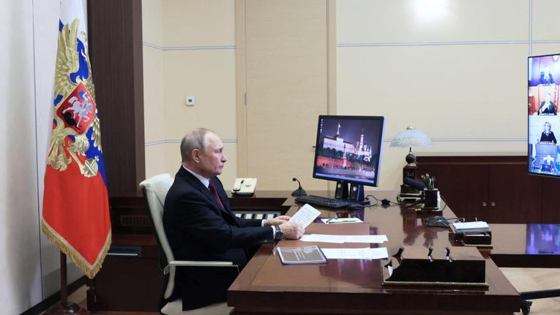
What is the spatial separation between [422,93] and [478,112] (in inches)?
21.4

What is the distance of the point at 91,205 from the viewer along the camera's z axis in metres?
4.14

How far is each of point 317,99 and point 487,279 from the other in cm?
440

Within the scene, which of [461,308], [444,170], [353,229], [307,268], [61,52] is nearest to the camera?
[461,308]

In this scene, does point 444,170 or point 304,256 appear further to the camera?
point 444,170

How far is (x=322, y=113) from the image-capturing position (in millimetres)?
6699

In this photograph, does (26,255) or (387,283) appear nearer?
(387,283)

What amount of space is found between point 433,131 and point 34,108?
11.9ft

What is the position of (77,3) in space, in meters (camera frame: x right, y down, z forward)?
(-1.21, -0.92, 4.20)

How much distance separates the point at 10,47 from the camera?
13.5 feet

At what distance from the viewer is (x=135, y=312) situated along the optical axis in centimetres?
450

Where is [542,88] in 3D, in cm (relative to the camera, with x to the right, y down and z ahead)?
(146, -38, 391)

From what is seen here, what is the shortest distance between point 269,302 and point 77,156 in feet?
7.36

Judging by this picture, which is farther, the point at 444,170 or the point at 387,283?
the point at 444,170

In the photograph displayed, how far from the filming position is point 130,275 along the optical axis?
4.50 m

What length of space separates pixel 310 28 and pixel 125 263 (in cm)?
307

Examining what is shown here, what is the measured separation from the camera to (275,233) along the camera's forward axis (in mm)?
3107

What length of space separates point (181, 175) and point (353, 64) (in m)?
3.61

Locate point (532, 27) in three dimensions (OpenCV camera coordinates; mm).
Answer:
(2280, -1176, 6340)

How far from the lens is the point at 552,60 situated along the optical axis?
384 cm

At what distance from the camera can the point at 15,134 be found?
13.8 feet

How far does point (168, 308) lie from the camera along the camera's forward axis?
3.12 meters

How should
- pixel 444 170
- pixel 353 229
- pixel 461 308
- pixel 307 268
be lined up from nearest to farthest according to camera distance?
pixel 461 308 < pixel 307 268 < pixel 353 229 < pixel 444 170
